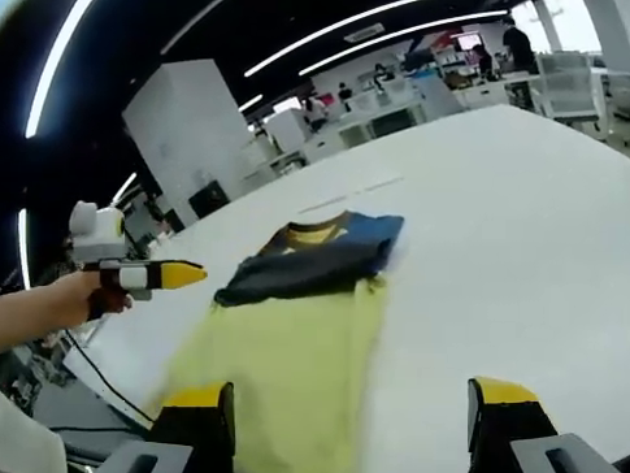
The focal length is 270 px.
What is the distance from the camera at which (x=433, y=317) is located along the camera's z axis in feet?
0.75

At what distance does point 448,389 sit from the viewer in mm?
160

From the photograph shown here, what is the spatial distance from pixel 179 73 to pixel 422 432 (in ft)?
12.36

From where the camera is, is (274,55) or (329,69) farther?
(329,69)

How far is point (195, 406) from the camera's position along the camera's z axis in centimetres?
8.1

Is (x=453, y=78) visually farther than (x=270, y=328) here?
Yes

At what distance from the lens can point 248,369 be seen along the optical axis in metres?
0.28

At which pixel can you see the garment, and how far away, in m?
(289, 343), 0.292 m

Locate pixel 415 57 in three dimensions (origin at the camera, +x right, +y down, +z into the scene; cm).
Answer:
(211.9, -422.2, 508.1)

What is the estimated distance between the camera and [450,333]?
0.20 m

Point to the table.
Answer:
(561, 265)

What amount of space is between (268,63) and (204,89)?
7.926 ft

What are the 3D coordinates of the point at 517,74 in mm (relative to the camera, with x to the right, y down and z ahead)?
(1832, -1640, 1749)

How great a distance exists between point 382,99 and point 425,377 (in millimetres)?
2555

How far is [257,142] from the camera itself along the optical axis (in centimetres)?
271.6

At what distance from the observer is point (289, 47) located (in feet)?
14.58

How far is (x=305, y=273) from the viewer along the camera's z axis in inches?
14.63

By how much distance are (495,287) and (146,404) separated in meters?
0.51

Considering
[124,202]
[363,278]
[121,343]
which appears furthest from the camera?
[124,202]
